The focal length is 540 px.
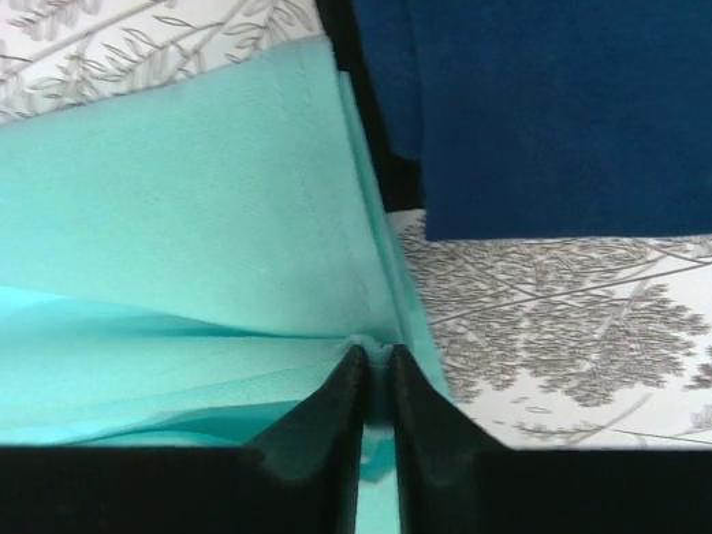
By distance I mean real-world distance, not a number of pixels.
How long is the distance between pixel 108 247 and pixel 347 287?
0.075 metres

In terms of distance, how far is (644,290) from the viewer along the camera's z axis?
0.562 feet

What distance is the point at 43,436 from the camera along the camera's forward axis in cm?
21.1

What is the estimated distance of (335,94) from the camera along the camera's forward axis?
13.7 cm

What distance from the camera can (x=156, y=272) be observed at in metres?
0.169

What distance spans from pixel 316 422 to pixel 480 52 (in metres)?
0.078

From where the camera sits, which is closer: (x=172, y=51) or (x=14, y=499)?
(x=14, y=499)

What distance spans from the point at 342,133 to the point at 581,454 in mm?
119

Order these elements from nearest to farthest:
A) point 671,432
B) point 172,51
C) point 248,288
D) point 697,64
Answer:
point 697,64, point 172,51, point 248,288, point 671,432

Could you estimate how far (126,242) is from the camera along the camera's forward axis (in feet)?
0.545

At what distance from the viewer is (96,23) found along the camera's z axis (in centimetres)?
14.1

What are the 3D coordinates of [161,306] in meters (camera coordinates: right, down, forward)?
(-0.062, 0.013, 0.175)

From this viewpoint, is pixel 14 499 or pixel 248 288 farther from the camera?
pixel 248 288

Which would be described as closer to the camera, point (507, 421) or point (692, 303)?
point (692, 303)

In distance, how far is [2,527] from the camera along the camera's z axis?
0.104ft

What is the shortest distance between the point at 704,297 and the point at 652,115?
0.094m

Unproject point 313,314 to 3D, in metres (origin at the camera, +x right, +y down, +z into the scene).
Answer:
(-0.013, 0.015, 0.166)

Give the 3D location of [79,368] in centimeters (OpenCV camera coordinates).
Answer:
(-9.8, 3.6, 19.3)

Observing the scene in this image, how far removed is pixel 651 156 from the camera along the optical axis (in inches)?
4.41

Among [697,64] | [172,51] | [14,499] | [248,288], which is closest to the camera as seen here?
[14,499]

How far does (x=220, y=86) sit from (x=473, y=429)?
10.8cm

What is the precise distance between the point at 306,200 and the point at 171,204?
41 millimetres

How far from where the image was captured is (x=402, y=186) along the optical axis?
0.473ft
